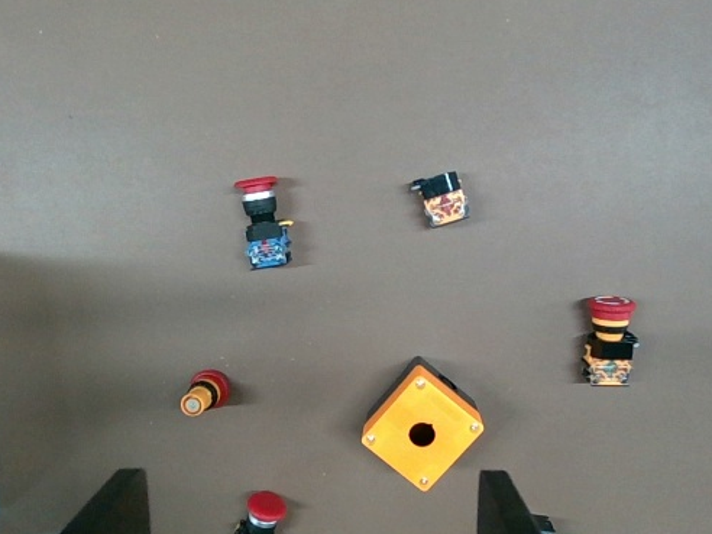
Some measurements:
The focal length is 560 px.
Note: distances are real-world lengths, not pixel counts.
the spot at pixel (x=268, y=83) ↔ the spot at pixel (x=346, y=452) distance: 14 in
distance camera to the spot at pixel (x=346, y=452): 21 in
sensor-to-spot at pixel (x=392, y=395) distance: 19 in
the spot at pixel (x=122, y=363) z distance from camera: 21 in
